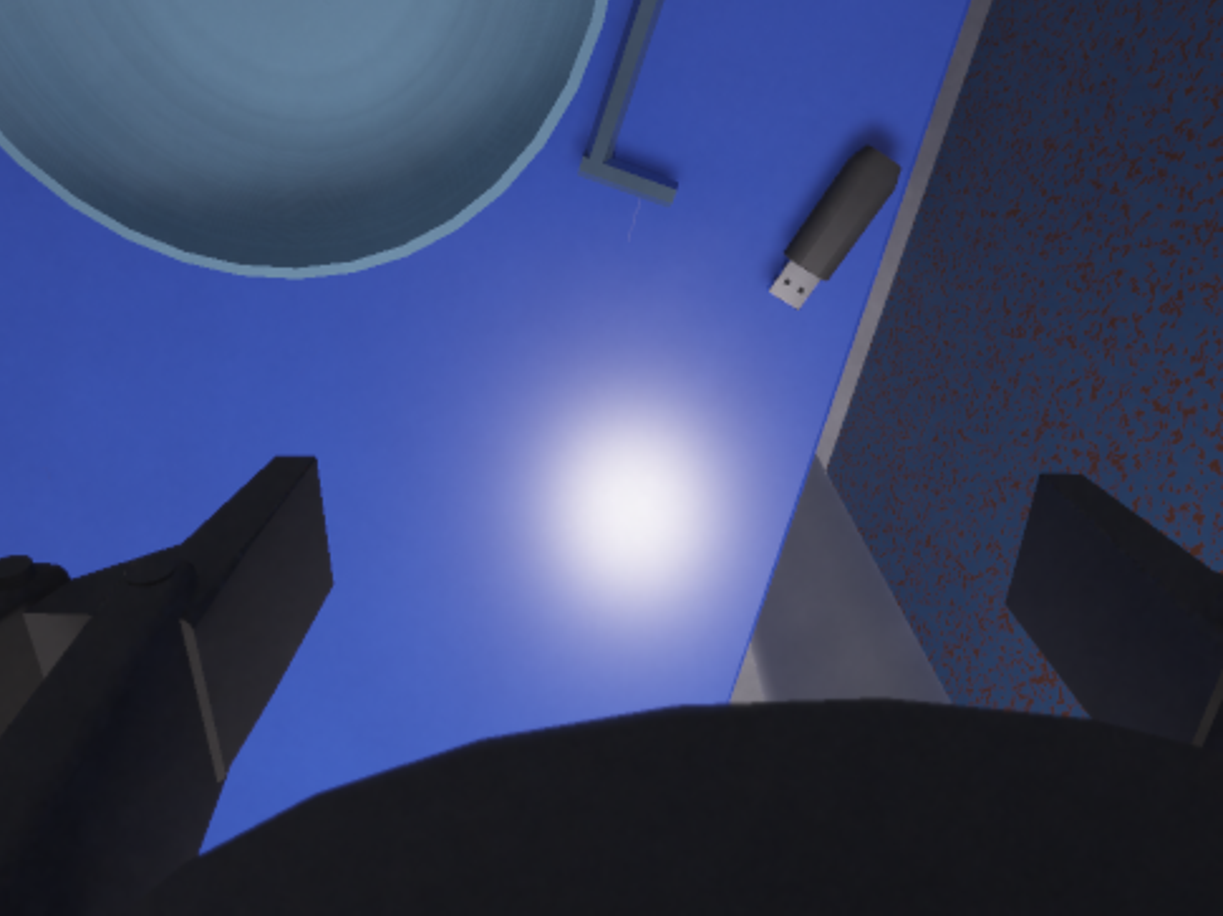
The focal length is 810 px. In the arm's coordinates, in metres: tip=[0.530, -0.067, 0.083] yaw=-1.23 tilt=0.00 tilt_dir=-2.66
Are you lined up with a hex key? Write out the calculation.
Hex key: at (624, 89)
Going straight down, the gripper lands at: (636, 279)
Gap right in the picture ≈ -0.006 m
Gap up in the picture ≈ 0.057 m
Picture right, in the arm's axes = (cos(yaw), sin(yaw)) = (cos(-1.23), sin(-1.23)) = (0.334, -0.942)
Picture up, in the arm's axes = (-sin(yaw), cos(yaw)) = (0.942, 0.334)
Move = gap right × picture right + gap up × picture up = -0.006 × (0.334, -0.942) + 0.057 × (0.942, 0.334) = (0.052, 0.025) m
Goal = tip + move = (0.530, -0.067) + (0.052, 0.025) = (0.582, -0.042) m
Distance to move = √(0.052² + 0.025²) = 0.058 m
Lined up (within 0.02 m)? 0.058 ≥ 0.02, so no
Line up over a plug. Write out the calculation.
Plug: at (835, 223)
Going straight down, the gripper lands at: (636, 279)
Gap right in the picture ≈ 0.059 m
Gap up in the picture ≈ 0.020 m
Picture right, in the arm's axes = (cos(yaw), sin(yaw)) = (cos(-1.23), sin(-1.23)) = (0.334, -0.942)
Picture up, in the arm's axes = (-sin(yaw), cos(yaw)) = (0.942, 0.334)
Move = gap right × picture right + gap up × picture up = 0.059 × (0.334, -0.942) + 0.020 × (0.942, 0.334) = (0.039, -0.049) m
Goal = tip + move = (0.530, -0.067) + (0.039, -0.049) = (0.569, -0.116) m
Distance to move = √(0.039² + (-0.049)²) = 0.063 m
Already lined up (within 0.02 m)? 0.063 ≥ 0.02, so no
